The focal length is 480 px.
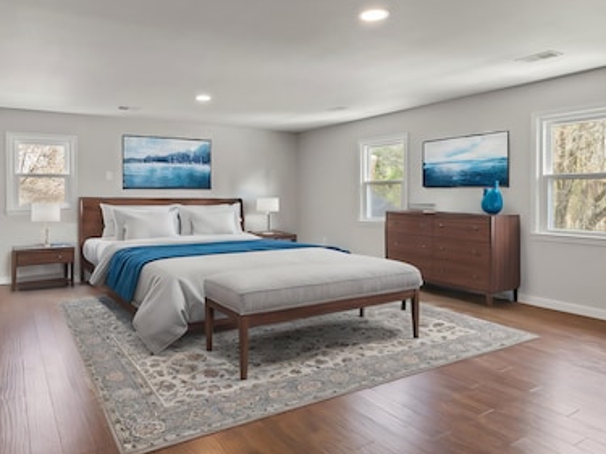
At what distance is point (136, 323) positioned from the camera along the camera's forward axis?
3662 mm

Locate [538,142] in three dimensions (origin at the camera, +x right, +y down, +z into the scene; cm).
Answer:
(242, -88, 509)

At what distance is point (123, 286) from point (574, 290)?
430cm

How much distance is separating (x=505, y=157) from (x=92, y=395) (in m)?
4.63

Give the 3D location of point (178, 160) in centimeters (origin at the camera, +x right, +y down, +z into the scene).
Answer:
(-193, -103, 725)

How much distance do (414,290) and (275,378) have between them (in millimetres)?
1477

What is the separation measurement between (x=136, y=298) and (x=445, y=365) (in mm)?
2480

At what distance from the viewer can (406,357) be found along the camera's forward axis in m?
3.57

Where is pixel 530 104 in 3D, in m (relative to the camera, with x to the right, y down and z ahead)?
(2.36, -1.30, 5.11)

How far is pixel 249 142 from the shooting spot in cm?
802

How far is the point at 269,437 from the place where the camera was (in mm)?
2420

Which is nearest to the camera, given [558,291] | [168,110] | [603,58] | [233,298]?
[233,298]

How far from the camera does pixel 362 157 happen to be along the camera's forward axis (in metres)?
7.31

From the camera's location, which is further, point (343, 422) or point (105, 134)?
point (105, 134)

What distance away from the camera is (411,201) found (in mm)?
6545

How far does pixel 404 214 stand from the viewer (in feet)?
19.9

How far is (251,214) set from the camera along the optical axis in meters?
8.09

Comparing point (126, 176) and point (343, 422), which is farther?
point (126, 176)

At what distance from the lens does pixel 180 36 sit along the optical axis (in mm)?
3334

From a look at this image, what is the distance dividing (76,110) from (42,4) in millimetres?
3734

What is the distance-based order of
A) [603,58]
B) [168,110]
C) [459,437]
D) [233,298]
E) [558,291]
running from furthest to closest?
1. [168,110]
2. [558,291]
3. [603,58]
4. [233,298]
5. [459,437]

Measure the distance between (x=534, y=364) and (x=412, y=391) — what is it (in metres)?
1.06

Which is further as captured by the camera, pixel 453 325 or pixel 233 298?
pixel 453 325
